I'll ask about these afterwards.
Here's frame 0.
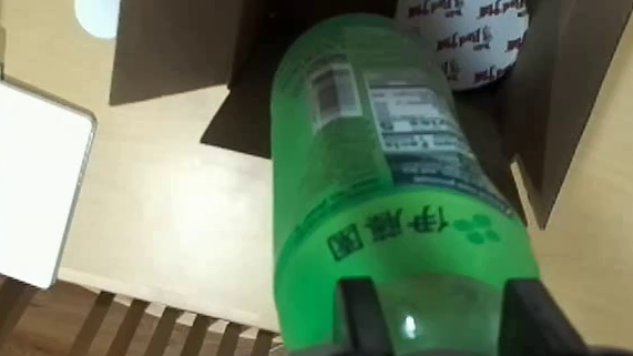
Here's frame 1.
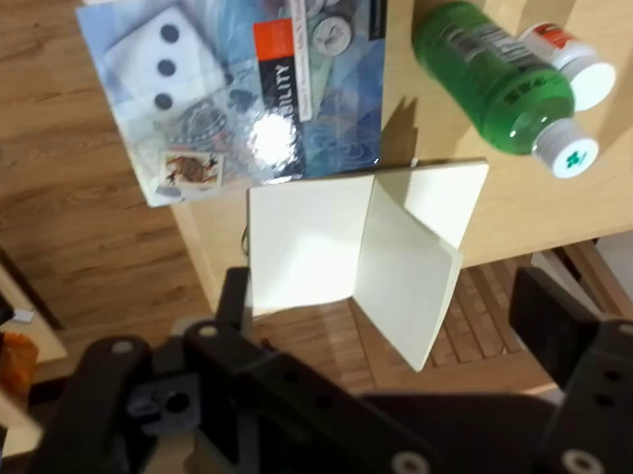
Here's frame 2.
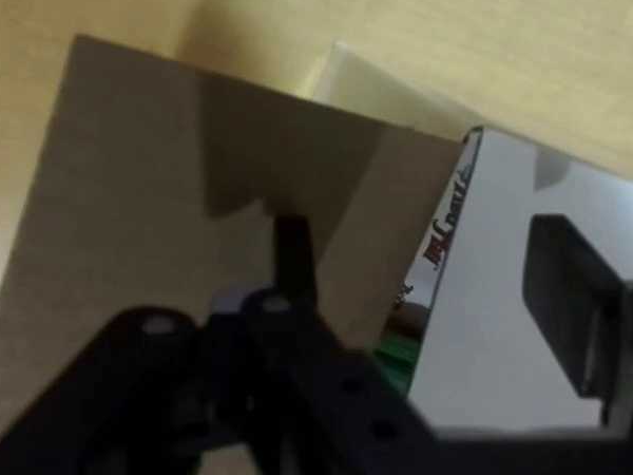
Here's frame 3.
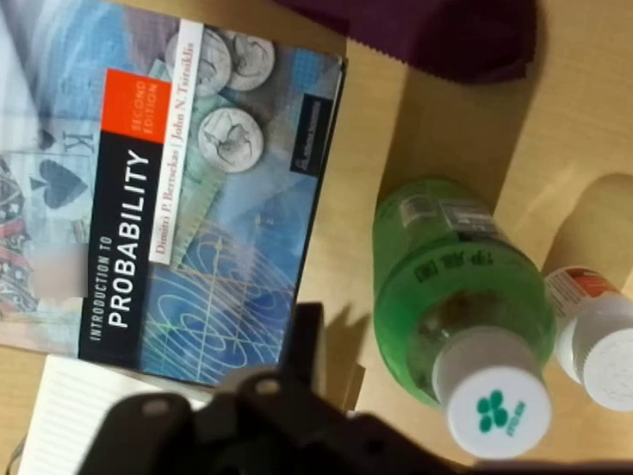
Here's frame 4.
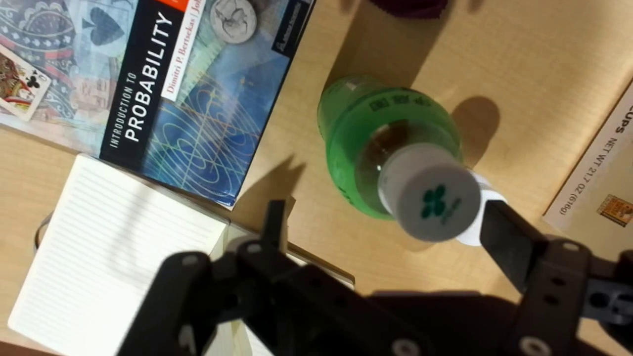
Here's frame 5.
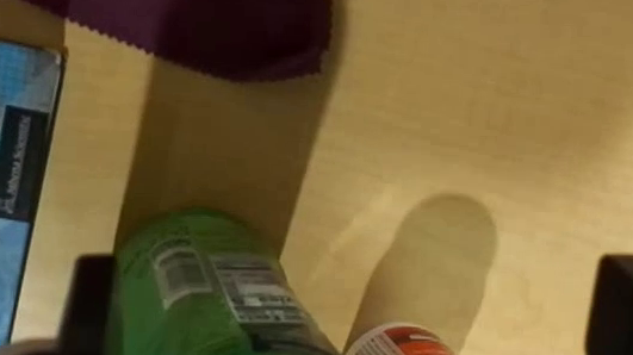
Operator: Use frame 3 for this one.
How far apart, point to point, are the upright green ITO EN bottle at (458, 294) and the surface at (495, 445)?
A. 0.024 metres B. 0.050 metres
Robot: B. 0.050 metres
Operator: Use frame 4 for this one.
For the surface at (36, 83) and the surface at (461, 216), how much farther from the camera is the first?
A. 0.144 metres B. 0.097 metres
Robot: A. 0.144 metres
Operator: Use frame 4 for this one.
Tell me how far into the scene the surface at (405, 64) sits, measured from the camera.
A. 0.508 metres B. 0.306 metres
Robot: B. 0.306 metres
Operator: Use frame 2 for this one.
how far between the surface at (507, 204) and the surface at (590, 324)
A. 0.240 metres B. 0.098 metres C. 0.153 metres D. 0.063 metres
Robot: B. 0.098 metres
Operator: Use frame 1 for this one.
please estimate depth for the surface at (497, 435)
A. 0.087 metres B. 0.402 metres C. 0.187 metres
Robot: A. 0.087 metres
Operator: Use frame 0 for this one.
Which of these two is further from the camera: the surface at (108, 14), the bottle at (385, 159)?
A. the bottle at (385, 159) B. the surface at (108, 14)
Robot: B. the surface at (108, 14)
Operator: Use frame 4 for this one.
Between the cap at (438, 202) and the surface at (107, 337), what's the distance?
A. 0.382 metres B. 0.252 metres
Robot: A. 0.382 metres
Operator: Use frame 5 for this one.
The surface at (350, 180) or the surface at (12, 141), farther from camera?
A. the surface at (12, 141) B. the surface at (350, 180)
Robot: B. the surface at (350, 180)
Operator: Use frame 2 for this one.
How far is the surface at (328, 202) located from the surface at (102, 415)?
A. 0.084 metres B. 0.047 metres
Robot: A. 0.084 metres
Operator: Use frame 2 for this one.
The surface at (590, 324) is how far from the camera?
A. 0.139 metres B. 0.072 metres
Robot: A. 0.139 metres
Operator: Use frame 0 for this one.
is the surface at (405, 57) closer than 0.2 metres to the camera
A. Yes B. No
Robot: B. No
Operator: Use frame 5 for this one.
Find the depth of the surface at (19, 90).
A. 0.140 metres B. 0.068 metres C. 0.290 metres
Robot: C. 0.290 metres
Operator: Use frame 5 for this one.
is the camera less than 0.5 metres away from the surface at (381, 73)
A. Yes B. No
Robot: A. Yes
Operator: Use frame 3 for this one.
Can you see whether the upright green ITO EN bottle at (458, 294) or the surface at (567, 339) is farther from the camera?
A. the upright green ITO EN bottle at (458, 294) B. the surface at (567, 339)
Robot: B. the surface at (567, 339)
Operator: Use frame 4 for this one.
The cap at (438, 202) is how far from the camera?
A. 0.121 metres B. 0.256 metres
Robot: A. 0.121 metres
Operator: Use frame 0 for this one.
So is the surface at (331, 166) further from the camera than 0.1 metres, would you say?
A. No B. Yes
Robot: B. Yes
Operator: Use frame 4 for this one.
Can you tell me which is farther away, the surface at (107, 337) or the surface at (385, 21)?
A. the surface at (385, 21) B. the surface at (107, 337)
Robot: B. the surface at (107, 337)
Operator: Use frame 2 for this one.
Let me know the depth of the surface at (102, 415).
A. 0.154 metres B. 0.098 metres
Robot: B. 0.098 metres
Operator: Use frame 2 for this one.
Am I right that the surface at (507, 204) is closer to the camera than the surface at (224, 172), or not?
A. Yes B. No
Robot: B. No
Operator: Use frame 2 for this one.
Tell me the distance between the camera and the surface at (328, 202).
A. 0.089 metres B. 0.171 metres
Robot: B. 0.171 metres
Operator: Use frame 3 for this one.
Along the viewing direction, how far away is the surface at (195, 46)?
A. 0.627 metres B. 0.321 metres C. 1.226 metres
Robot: B. 0.321 metres
